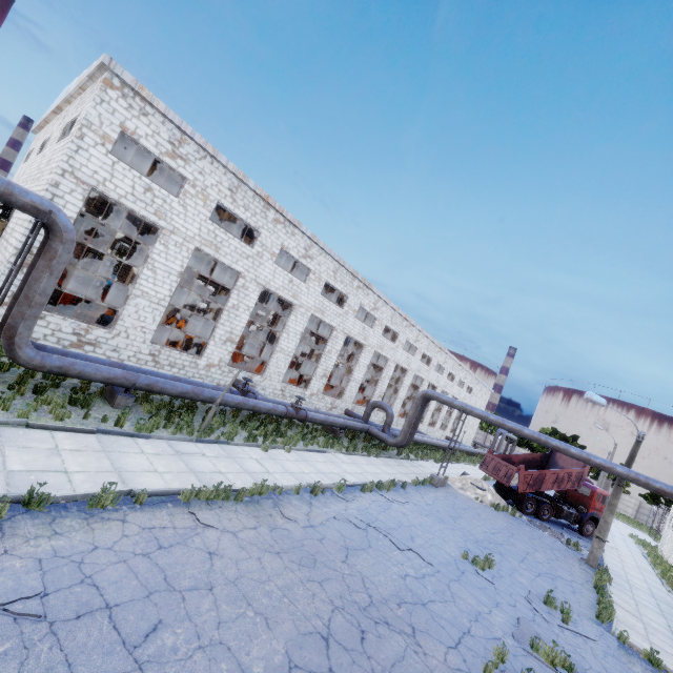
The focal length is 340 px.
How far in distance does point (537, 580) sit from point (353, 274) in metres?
19.6

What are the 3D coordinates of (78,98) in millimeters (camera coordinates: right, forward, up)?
(-11891, 15500, 10971)

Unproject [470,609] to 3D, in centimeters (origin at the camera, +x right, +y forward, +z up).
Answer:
(346, 867, -703)

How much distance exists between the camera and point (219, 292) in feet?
123

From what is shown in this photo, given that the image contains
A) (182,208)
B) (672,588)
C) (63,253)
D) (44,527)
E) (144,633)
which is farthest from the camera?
(672,588)

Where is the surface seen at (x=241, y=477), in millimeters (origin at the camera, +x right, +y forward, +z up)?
(-2958, 10461, -4397)

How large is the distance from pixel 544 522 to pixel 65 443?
94.0ft

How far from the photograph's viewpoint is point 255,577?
6.51 m

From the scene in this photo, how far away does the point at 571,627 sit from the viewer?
9961 mm

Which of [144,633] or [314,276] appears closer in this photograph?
[144,633]

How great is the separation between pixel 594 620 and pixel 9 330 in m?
20.0

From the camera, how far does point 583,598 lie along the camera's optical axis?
41.7 feet

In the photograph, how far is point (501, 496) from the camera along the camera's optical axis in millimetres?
25219

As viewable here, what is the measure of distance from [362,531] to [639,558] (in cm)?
2941

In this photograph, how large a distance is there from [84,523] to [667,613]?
23600 mm

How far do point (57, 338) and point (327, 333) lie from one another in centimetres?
1674

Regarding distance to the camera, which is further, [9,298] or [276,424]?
[276,424]

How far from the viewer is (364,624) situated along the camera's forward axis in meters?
6.54

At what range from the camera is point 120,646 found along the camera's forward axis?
431 centimetres

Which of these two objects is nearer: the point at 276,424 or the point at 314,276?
the point at 276,424

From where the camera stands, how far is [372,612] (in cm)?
697

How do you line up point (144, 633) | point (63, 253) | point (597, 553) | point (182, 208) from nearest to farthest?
1. point (144, 633)
2. point (63, 253)
3. point (182, 208)
4. point (597, 553)

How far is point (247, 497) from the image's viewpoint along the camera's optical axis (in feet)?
30.9
